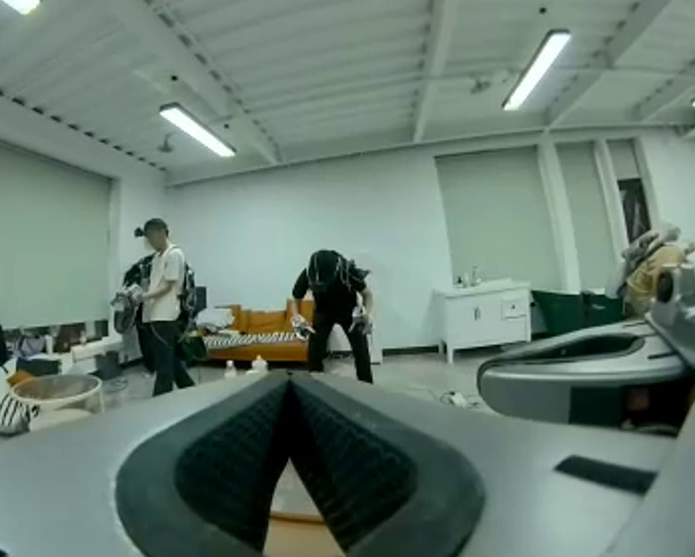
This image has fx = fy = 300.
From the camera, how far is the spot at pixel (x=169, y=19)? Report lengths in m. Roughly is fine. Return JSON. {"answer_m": 1.3}
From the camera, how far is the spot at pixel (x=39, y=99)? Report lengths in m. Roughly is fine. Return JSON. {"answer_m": 1.6}
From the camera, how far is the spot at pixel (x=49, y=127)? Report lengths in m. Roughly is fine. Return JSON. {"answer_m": 1.9}
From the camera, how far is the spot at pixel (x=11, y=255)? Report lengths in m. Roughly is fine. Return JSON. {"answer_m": 1.8}
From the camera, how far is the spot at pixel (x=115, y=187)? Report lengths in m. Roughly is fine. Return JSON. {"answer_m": 3.1}
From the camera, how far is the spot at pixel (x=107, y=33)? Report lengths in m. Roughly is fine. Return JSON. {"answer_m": 1.2}
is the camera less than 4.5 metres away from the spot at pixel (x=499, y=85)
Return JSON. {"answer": true}
